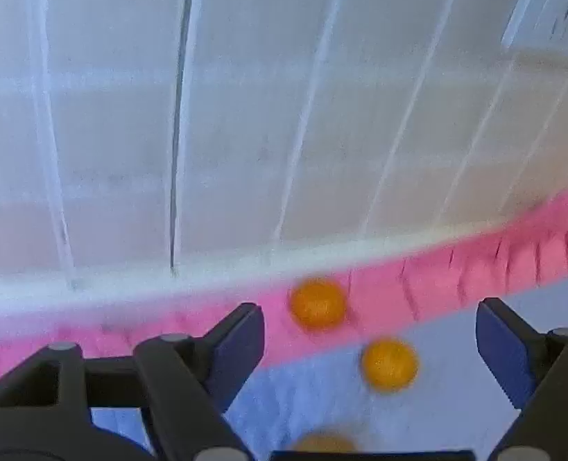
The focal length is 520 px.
is the camera less than 15 centimetres away from the spot at pixel <89, 9>
a) Yes
b) No
Answer:
b
Taking depth into account, what's the distance between the spot at pixel <461, 106> and the spot at pixel <250, 97>?
a) 15.3 centimetres
b) 32.0 centimetres
Answer:
a
Looking at this photo, what's the depth of the spot at pixel <165, 0>?
a) 22.0 centimetres
b) 11.7 centimetres
Answer:
a
Depth reading at the spot at pixel <461, 106>?
a) 16.5 centimetres
b) 11.6 centimetres
c) 23.6 centimetres
d) 33.6 centimetres
Answer:
d
Next, the distance between the spot at pixel <554, 212> and the spot at pixel <532, 402>.
a) 16.2 centimetres
b) 33.0 centimetres
c) 47.1 centimetres
d) 23.1 centimetres
Answer:
c
please estimate depth for the spot at pixel <250, 97>
a) 59.8 centimetres
b) 27.8 centimetres
Answer:
b
between the spot at pixel <554, 212> and the spot at pixel <532, 402> which is further from camera
a) the spot at pixel <532, 402>
b) the spot at pixel <554, 212>
Answer:
b
Less than 17 centimetres from the camera: is that where the spot at pixel <187, 207> is?
a) No
b) Yes
Answer:
a
